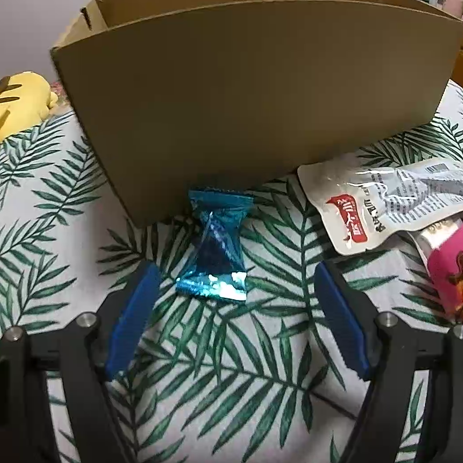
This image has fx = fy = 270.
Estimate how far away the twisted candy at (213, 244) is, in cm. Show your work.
Physical span ≈ 6.1 cm
Edges: (210, 298), (218, 190)
Span in pixels = √((218 - 210)² + (298 - 190)²) = 108 px
Depth = focal length · physical span / span in pixels = 270 · 6.1 / 108 = 15.2 cm
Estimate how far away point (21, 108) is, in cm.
61.4
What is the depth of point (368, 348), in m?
0.06
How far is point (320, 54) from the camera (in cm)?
12.3
